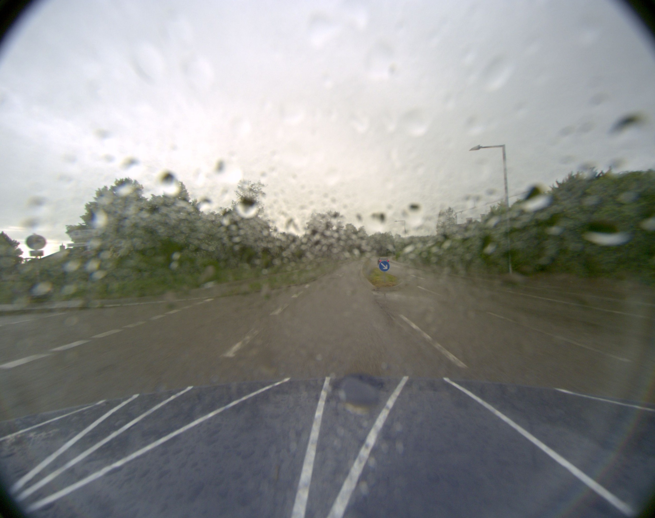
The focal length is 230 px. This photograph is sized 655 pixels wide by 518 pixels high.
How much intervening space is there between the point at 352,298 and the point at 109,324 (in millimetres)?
7709

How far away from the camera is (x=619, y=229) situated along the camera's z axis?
838 centimetres

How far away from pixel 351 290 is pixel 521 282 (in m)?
9.53

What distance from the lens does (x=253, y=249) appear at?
22803mm

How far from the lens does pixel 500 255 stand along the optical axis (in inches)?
583

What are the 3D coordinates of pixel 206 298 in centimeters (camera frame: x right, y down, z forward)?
(-538, 164, 1011)

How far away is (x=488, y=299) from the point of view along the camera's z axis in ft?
28.7

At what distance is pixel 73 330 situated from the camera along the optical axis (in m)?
5.80

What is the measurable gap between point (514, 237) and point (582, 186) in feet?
11.8

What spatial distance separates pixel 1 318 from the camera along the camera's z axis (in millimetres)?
7201

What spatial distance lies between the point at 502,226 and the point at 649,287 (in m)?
11.4

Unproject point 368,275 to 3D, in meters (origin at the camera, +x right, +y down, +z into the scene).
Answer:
(3.44, 1.22, 19.81)

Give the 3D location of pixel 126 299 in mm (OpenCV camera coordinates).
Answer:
(-8540, 1590, 9712)

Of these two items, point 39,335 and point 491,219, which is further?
point 491,219

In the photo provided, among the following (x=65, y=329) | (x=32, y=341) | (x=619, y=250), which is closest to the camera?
(x=32, y=341)

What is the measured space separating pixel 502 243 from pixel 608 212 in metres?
5.94

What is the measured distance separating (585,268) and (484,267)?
301 inches

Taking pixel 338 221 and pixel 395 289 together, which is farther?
pixel 338 221

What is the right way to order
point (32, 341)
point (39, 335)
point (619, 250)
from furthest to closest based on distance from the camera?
point (619, 250), point (39, 335), point (32, 341)

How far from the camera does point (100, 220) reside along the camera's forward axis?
79.0 ft

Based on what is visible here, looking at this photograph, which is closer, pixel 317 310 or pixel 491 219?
pixel 317 310

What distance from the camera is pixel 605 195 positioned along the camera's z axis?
416 inches

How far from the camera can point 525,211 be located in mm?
14019
